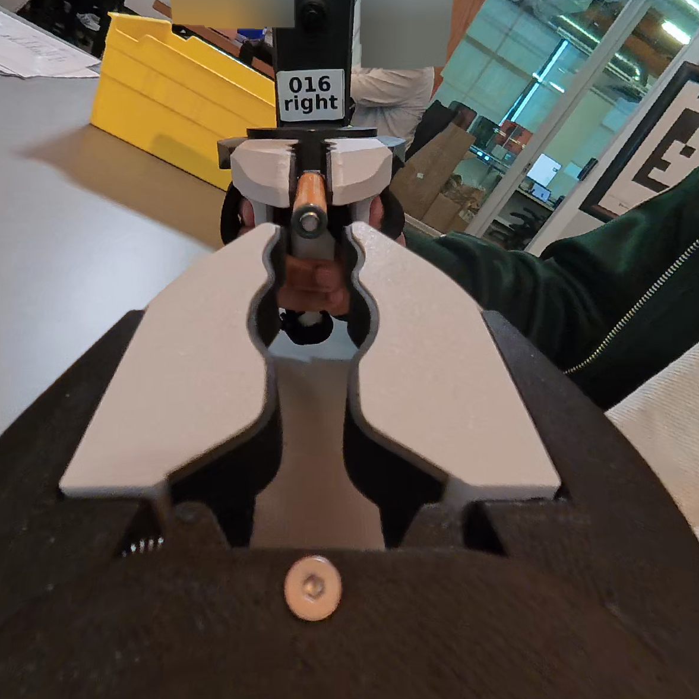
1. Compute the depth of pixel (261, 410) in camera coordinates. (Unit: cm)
roughly 7.6 centimetres
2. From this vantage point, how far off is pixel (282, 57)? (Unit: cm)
roughly 24.1 centimetres
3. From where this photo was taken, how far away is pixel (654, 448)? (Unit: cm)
roughly 32.8 centimetres
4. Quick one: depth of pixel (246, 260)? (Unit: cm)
roughly 10.6 centimetres
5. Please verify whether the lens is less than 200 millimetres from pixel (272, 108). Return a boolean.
false
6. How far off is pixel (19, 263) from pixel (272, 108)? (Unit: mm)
roughly 270 millimetres
